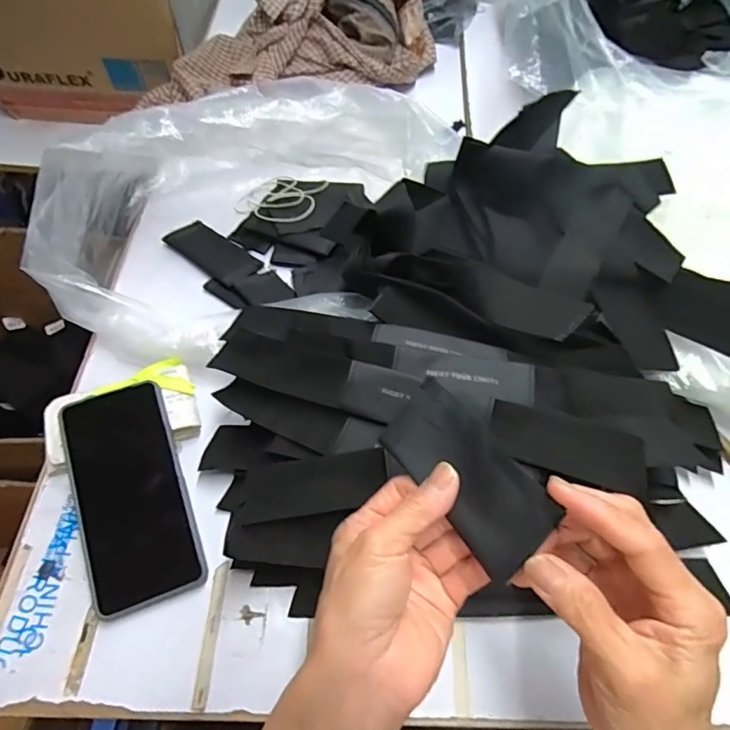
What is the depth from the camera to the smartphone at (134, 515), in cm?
38.6
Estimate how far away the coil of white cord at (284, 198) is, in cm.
57.9
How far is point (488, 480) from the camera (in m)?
0.260
